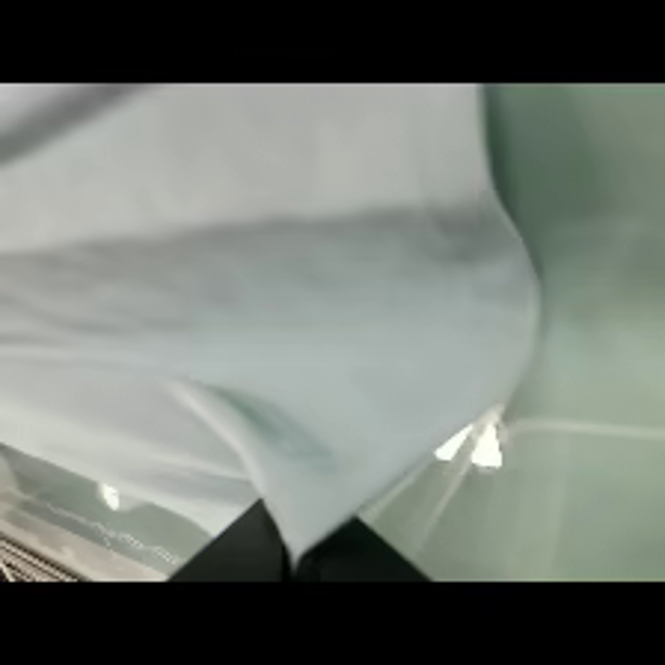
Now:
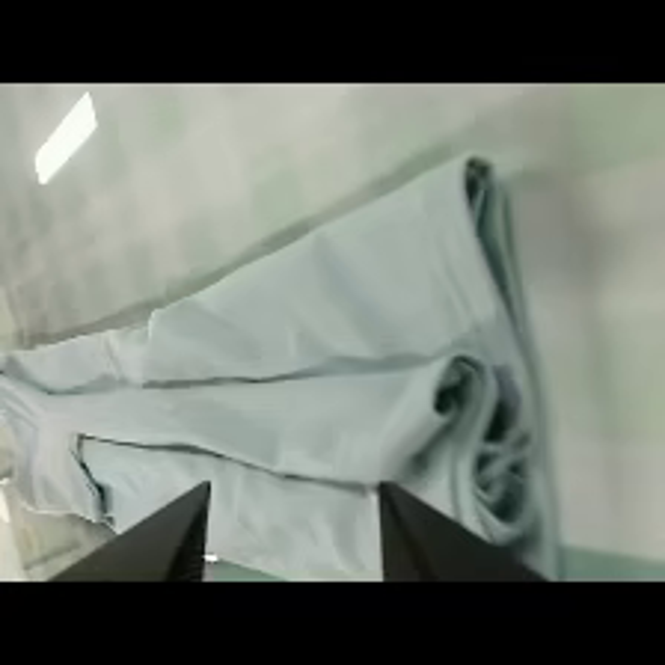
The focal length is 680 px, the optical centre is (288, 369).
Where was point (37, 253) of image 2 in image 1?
out of view
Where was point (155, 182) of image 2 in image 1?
out of view
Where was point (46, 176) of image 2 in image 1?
out of view
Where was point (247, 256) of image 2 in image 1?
out of view
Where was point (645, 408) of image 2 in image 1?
out of view
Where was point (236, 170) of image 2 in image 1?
out of view
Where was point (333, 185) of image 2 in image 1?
out of view
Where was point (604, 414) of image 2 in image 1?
out of view
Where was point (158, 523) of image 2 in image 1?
on the gripper
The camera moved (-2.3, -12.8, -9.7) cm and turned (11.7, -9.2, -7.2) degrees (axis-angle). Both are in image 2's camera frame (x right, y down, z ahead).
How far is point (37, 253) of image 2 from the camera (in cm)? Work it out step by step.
In image 1: out of view, so can't triangulate
Depth ~ 58.0 cm
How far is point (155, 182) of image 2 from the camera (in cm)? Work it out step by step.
In image 1: out of view, so can't triangulate
Depth ~ 39.0 cm
